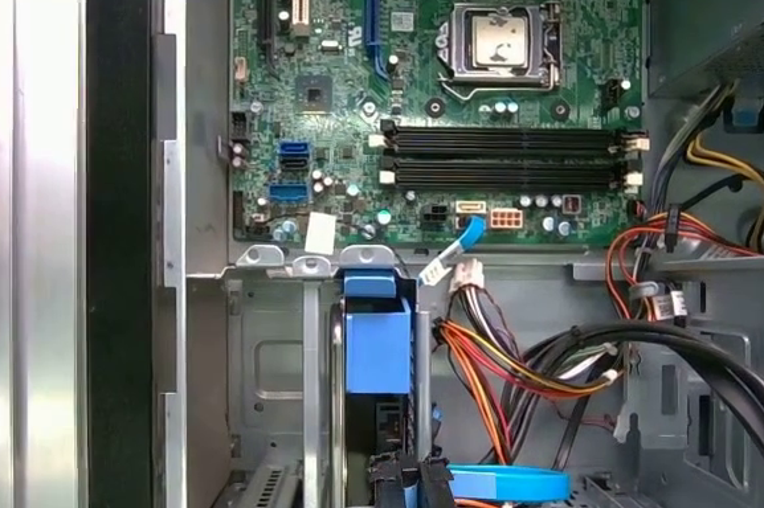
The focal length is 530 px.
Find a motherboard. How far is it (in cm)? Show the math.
Pixel: (412, 98)
Edge pixels: (229, 103), (641, 103)
Size in pixels = 641 - 229 = 412 px
Actual size: about 25.0 cm
Depth = focal length * actual size / size in pixels = 530 * 25.0 / 412 = 32.2 cm
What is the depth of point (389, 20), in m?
0.32
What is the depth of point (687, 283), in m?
0.27
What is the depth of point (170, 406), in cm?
16.0
